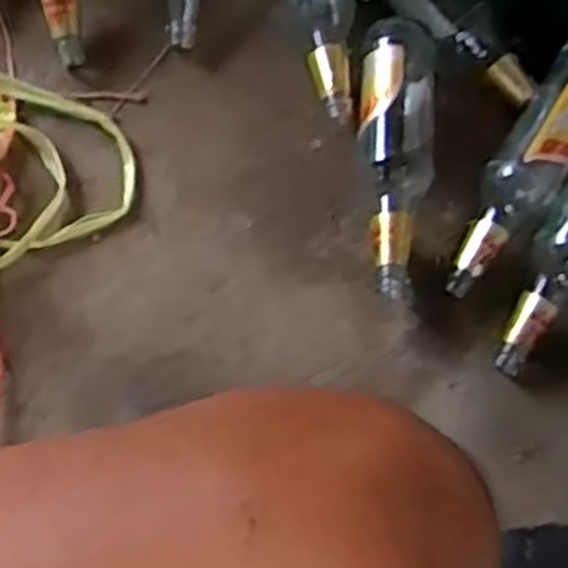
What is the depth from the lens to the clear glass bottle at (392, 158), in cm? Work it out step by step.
Edges: (395, 16), (395, 301)
True size parallel to the image plane ≈ 26.1 cm
Size in the image = 301 − 16 = 285 px
Focal length ≈ 930 px
Distance = focal length × true size ÷ size in the image = 930 × 26.1 ÷ 285 = 85.2 cm
